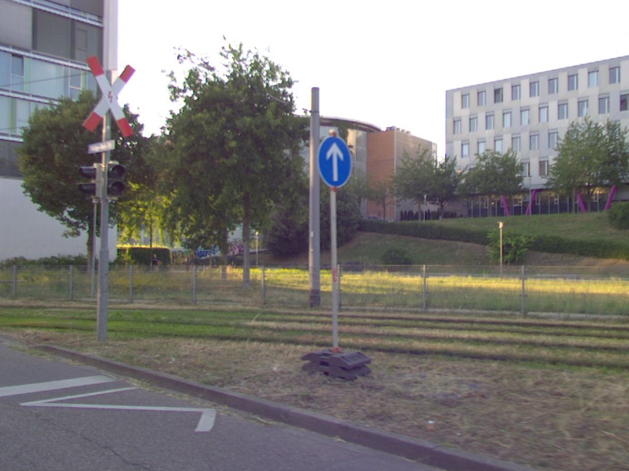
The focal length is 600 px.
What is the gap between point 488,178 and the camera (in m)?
68.5

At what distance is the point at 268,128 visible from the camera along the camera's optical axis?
901 inches

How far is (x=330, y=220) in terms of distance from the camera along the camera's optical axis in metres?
70.0

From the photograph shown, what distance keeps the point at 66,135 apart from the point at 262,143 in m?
15.3

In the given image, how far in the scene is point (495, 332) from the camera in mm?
11059

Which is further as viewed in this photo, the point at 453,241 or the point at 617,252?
the point at 453,241

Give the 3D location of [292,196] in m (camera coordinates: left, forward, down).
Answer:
(0.82, 23.67, -1.49)

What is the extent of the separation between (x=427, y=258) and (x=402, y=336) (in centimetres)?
5141

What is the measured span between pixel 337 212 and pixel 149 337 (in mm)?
59296

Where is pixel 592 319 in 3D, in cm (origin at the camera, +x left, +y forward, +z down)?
(-637, 1319, 188)

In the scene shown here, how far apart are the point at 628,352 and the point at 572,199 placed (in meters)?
68.6

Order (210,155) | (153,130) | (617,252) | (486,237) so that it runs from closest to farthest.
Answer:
(210,155), (153,130), (617,252), (486,237)

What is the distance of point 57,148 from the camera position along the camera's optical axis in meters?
33.6

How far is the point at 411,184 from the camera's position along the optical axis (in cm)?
7759

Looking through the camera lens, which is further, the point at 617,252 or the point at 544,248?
the point at 544,248

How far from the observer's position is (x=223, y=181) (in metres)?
23.9

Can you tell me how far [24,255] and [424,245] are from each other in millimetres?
38228

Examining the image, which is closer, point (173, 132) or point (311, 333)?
point (311, 333)

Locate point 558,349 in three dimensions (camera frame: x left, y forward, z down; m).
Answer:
(-3.70, 8.78, 1.68)

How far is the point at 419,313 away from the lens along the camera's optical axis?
1551 cm

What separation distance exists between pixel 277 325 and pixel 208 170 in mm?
11826

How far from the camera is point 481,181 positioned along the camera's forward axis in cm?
6990

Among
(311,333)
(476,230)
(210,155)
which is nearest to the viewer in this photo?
(311,333)
